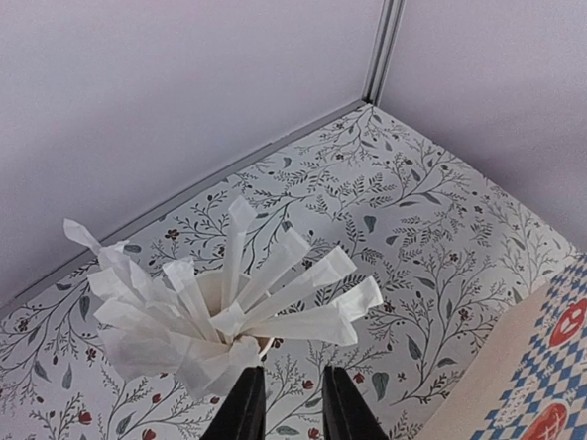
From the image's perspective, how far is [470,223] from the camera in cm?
49.2

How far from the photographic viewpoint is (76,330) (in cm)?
32.5

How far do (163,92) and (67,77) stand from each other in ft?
0.399

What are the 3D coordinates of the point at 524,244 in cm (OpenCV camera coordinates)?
(38.4, 4.3, 47.4)

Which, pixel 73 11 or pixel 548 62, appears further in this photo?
pixel 548 62

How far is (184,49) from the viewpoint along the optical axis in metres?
0.345

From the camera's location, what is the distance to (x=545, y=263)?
0.454 metres

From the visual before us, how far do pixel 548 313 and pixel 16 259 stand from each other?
0.601 metres

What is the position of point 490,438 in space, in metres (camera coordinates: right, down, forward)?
(0.144, 0.162, 0.184)

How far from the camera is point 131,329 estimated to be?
0.397ft

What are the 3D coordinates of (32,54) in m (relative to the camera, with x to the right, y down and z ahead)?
(-0.239, -0.149, 0.218)

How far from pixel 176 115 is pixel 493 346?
48.0cm

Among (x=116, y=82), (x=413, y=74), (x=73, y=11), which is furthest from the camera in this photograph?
(x=413, y=74)

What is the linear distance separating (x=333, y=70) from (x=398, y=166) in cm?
21.6

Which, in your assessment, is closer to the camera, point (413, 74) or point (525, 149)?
point (525, 149)

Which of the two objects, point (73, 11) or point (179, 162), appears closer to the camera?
point (73, 11)

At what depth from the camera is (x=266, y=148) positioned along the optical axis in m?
0.553

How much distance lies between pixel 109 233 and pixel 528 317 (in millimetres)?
533

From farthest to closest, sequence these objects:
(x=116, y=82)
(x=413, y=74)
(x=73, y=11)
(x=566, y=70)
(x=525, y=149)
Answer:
(x=413, y=74) → (x=525, y=149) → (x=566, y=70) → (x=116, y=82) → (x=73, y=11)

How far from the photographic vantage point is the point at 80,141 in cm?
31.6

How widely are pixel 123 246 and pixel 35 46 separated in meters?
0.266

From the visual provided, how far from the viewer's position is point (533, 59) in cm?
43.6

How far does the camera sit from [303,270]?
1.359ft
